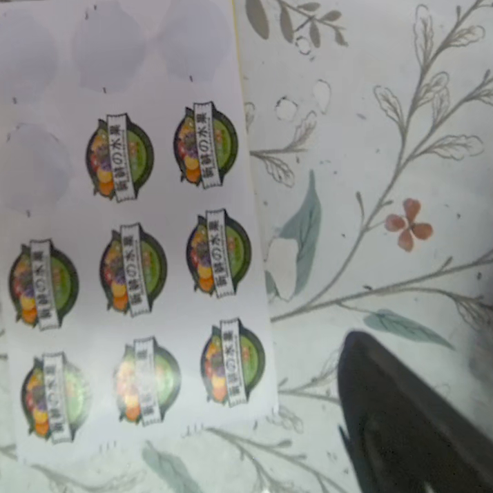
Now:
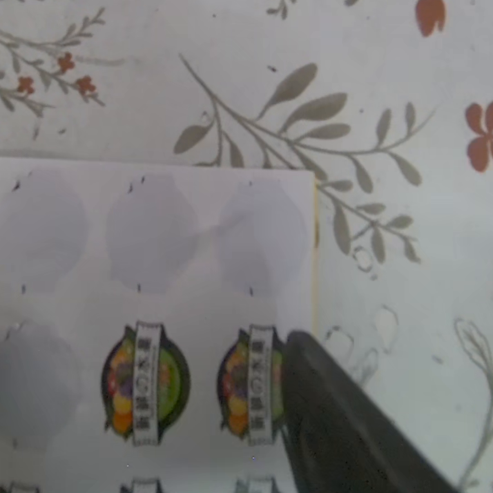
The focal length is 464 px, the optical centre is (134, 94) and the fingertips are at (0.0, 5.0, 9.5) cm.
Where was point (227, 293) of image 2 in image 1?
[173, 82]
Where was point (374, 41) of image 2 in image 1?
out of view
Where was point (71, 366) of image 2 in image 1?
[61, 153]
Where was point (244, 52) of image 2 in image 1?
out of view
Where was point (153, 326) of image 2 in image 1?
[119, 116]
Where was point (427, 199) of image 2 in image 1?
out of view
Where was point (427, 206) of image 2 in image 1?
[352, 3]
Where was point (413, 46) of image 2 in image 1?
out of view
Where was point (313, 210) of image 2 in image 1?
[237, 13]
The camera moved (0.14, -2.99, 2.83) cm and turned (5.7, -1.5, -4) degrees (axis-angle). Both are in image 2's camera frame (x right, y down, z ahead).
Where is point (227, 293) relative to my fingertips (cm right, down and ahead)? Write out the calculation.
Match in image 1: (173, 82)
Lens distortion: small, but non-square pixels can throw off triangulation
Estimated depth ≈ 9.7 cm
Right of the camera ≈ 2.0 cm
Down from the camera ≈ 3.9 cm
From the fingertips = (right, down, depth) − fingertips = (2.0, 3.9, 9.7) − (0.0, 5.0, 9.5) = (2.0, -1.1, 0.2) cm
If I closed now, would that point be between the fingertips? maybe
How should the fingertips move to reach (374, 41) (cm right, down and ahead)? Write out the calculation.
Match in image 1: out of view, so can't triangulate
Estimated depth ≈ 10.5 cm
Right of the camera = (x − centre x) × depth ÷ focal length = (374 − 134) × 10.5 ÷ 464 = 5.4 cm
Down from the camera = (y − centre y) × depth ÷ focal length = (41 − 94) × 10.5 ÷ 464 = -1.2 cm
From the fingertips = (right, down, depth) − fingertips = (5.4, -1.2, 10.5) − (0.0, 5.0, 9.5) = (5.4, -6.2, 1.0) cm
If I closed now, would that point be between the fingertips? no
